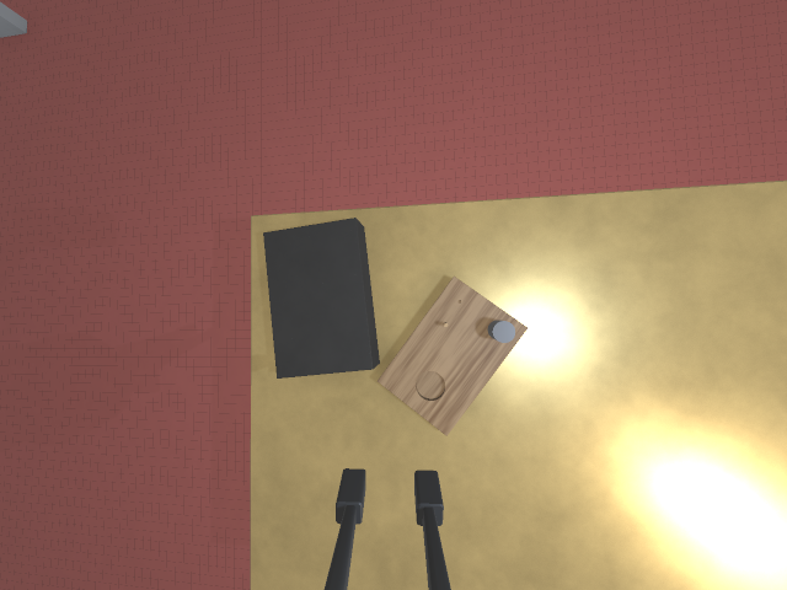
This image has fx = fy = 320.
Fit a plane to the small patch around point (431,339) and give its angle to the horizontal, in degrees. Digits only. 0
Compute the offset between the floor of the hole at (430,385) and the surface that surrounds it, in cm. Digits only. 0.9
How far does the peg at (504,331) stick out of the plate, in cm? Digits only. 3.6
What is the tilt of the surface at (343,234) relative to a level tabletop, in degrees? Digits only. 0
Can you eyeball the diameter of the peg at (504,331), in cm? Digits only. 2.3
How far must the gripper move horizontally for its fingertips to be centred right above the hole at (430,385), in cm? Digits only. 2.5
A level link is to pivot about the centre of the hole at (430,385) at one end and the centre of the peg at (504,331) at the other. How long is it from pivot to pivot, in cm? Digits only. 10.4
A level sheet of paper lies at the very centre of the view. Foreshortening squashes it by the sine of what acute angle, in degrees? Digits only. 81
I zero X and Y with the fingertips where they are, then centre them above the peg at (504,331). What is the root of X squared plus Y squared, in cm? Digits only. 9.9
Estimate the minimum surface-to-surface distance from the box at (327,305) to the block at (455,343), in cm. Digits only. 1.1
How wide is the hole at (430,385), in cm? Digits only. 3.6
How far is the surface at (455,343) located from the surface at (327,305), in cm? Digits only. 16.1
